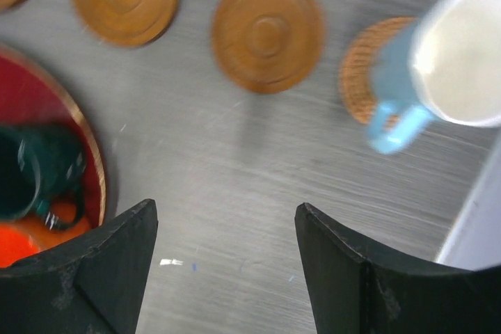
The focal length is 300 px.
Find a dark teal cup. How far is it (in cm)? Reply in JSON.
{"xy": [14, 165], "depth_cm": 32.1}
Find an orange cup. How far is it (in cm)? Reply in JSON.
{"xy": [2, 241], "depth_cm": 26.9}
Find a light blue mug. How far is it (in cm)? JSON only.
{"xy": [451, 69], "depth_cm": 18.7}
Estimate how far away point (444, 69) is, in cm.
18.7
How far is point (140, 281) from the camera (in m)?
0.122
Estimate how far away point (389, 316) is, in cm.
6.1
